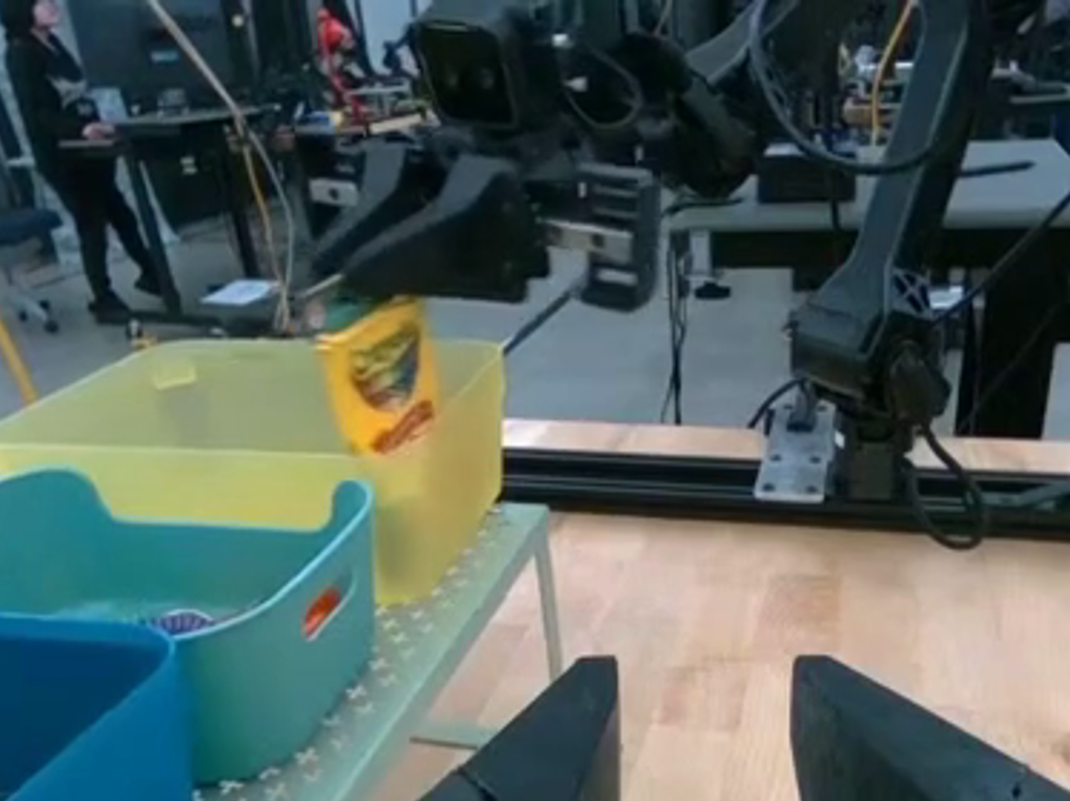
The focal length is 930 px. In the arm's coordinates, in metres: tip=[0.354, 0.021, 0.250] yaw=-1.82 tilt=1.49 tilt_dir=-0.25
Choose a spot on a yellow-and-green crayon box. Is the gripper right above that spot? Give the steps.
Yellow-and-green crayon box: at (381, 373)
Where the gripper would land: below the picture
Offset right in the picture ≈ -0.101 m
Offset up in the picture ≈ 0.248 m
Picture right, in the arm's axes = (cos(yaw), sin(yaw)) = (cos(-1.82), sin(-1.82)) = (-0.247, -0.969)
Picture up, in the arm's axes = (-sin(yaw), cos(yaw)) = (0.969, -0.247)
Move = offset right × picture right + offset up × picture up = -0.101 × (-0.247, -0.969) + 0.248 × (0.969, -0.247) = (0.265, 0.037) m
New position = tip + move = (0.354, 0.021) + (0.265, 0.037) = (0.619, 0.058) m
Length of the move = √(0.265² + 0.037²) = 0.268 m
Lined up (within 0.02 m)? 0.268 ≥ 0.02, so no
